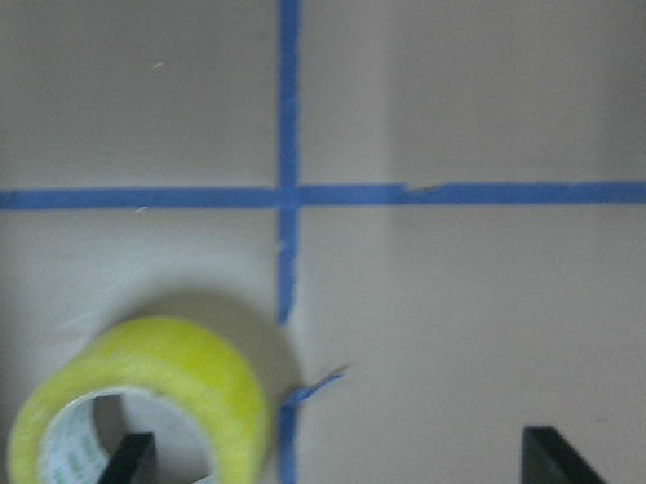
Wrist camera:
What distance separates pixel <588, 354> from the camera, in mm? approximately 287 mm
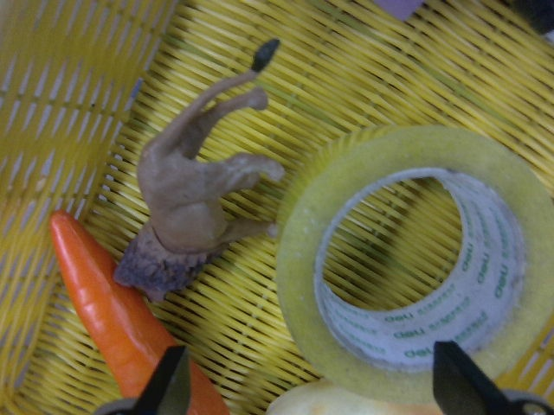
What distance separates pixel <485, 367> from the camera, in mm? approximately 160 mm
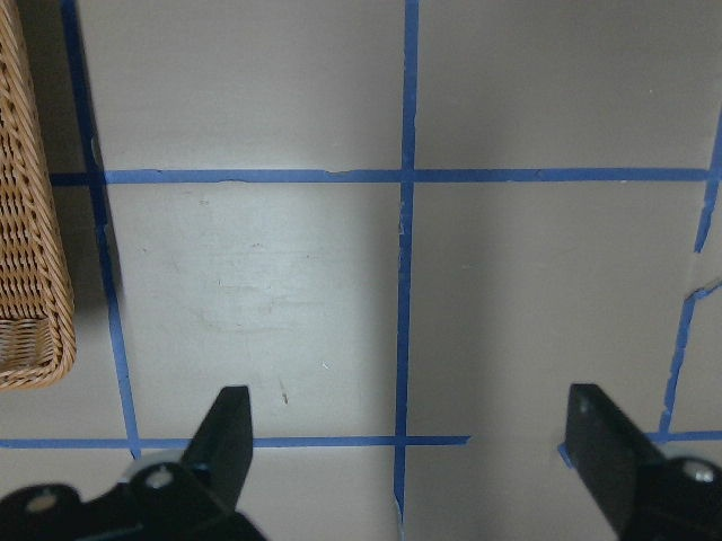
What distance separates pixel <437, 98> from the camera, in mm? approximately 383 mm
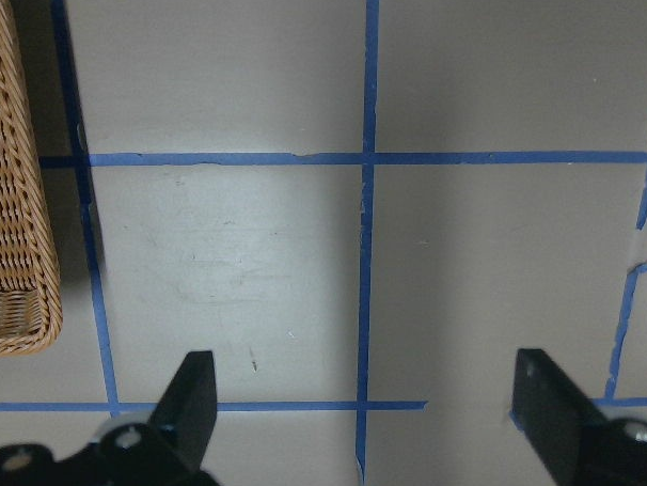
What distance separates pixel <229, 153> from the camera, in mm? approximately 407 mm
